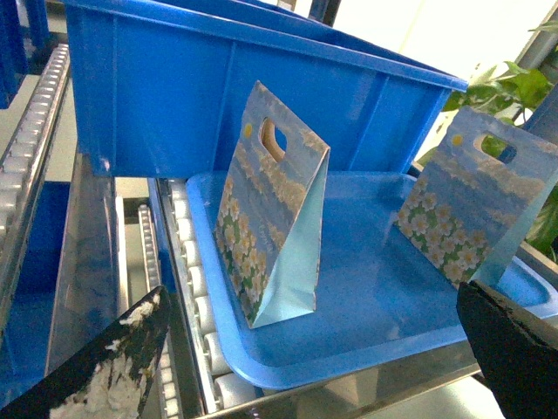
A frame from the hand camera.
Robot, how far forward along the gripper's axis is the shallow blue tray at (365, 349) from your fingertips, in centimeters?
8.7 centimeters
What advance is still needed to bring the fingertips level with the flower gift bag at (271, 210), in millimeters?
140 millimeters
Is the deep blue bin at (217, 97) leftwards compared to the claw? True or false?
true
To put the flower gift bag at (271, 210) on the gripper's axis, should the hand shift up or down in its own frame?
down
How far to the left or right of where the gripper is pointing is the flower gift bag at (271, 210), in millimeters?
19 millimeters left
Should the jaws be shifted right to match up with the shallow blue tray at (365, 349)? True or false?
true
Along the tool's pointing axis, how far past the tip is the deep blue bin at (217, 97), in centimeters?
29.6 centimeters
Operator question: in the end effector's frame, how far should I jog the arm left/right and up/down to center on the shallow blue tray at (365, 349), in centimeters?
4.6 centimeters right, 13.1 centimeters down
